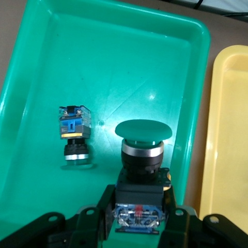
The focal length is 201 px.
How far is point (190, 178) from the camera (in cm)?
27.7
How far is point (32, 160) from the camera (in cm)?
26.7
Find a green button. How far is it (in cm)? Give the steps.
Pixel: (142, 135)
Edge pixels: (115, 129), (171, 132)
Apparent size = √((171 - 115)² + (132 - 129)²) = 56 px
True size ≈ 4.0 cm
Depth = focal length × true size / apparent size = 201 × 4.0 / 56 = 14.4 cm
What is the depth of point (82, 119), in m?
0.247
